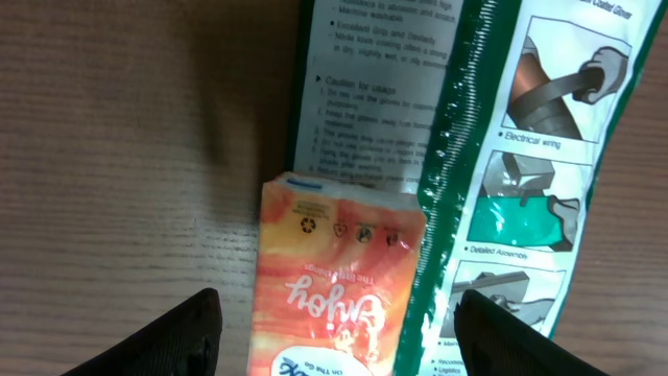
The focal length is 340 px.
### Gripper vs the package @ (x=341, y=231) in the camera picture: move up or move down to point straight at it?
Up

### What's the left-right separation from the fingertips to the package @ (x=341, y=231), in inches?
0.1 inches to the right

